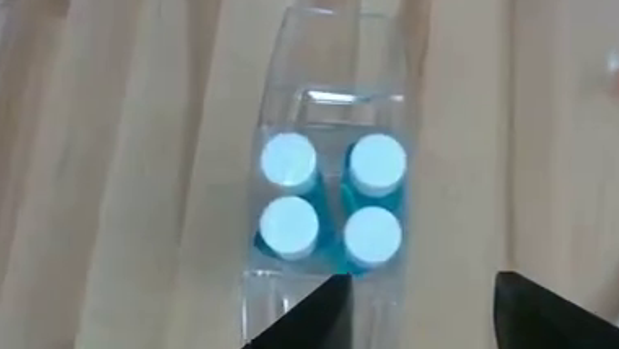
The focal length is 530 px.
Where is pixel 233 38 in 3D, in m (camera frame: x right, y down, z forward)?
(-0.044, -0.082, 0.341)

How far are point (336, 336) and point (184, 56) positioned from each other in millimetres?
286

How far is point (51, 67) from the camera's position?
1.114 feet

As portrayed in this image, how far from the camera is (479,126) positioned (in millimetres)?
318

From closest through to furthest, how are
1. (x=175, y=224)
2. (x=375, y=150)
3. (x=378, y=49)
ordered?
(x=375, y=150), (x=175, y=224), (x=378, y=49)

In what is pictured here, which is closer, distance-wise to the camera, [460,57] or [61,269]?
[61,269]

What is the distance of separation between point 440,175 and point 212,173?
0.133 m

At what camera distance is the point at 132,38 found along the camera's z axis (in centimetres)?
34.3

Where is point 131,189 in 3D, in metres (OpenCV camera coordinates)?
(-0.099, 0.009, 0.317)

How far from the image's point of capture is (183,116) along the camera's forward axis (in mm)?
328

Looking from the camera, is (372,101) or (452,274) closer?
(452,274)

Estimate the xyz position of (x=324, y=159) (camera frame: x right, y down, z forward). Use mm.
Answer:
(10, -9, 317)

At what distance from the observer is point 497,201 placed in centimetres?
30.4

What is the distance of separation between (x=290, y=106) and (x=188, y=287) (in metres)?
0.120

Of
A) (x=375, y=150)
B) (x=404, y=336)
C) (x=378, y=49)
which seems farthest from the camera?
(x=378, y=49)

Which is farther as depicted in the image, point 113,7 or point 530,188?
point 113,7

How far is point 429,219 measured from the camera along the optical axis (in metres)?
0.304

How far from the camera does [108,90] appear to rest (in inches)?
13.15

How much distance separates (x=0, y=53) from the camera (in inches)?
13.53

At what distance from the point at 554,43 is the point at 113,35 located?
0.274m

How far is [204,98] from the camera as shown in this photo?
0.330 m

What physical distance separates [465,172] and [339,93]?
0.293ft
